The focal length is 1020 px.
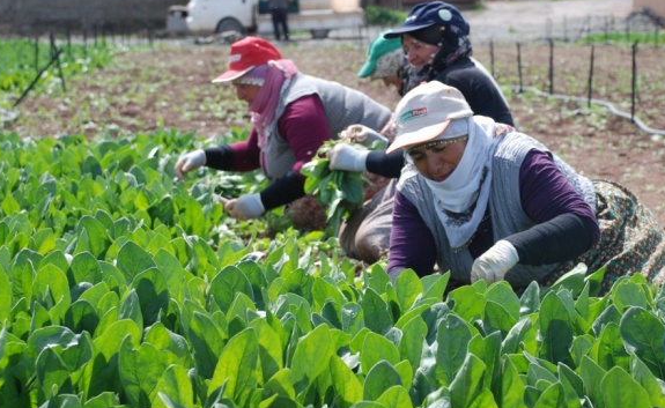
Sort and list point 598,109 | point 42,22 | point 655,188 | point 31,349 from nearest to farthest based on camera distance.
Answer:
point 31,349, point 655,188, point 598,109, point 42,22

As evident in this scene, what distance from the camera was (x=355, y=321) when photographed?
2727 mm

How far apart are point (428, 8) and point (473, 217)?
1.34m

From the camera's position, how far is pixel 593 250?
3.74 meters

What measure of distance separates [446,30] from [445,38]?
4cm

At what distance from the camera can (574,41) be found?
2036cm

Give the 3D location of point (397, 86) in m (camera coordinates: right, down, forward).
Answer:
(0.34, -0.61, 5.28)

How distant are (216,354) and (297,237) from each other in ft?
10.1

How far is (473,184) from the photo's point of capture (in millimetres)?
3518

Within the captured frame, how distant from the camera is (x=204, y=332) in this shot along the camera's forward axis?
8.15 feet

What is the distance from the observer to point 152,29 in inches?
1177

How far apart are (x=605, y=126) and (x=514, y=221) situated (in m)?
6.42

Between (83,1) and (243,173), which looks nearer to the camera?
(243,173)

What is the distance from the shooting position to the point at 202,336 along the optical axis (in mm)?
2487

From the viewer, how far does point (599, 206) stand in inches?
151

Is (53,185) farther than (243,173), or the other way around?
(243,173)

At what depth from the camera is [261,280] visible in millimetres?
3147

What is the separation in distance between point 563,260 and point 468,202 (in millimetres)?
398

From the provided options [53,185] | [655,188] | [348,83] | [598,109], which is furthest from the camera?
[348,83]

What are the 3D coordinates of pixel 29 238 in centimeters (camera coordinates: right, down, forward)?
(-110, 13, 370)

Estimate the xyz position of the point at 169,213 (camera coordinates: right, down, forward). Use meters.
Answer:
(-0.75, 0.04, 4.66)

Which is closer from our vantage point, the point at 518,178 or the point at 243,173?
the point at 518,178

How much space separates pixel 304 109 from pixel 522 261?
7.05 feet
